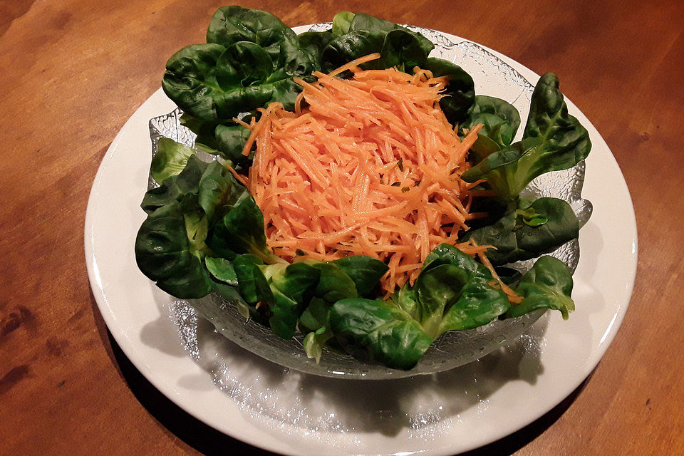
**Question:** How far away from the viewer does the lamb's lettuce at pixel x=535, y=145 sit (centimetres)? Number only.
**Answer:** 32.5

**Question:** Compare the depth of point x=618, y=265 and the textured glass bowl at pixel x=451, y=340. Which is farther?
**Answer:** point x=618, y=265

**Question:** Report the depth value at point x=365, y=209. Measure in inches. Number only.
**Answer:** 12.9

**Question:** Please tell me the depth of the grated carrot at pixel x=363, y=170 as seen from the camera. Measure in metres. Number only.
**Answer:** 0.336

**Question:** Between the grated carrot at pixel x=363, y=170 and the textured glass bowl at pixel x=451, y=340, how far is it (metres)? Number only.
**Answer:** 0.090

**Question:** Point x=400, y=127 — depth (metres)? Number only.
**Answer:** 0.346

